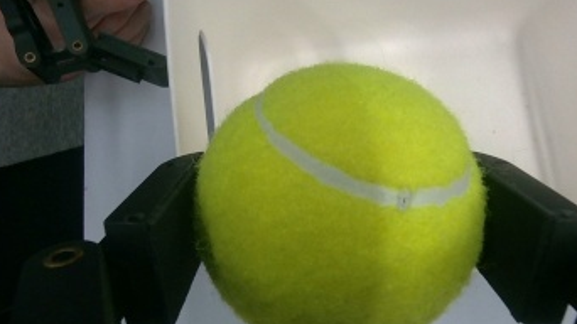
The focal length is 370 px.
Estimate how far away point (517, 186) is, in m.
0.08
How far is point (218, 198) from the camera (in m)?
0.08
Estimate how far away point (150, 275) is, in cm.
7.2
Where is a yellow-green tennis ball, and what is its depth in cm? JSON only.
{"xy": [341, 189], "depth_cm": 6.6}
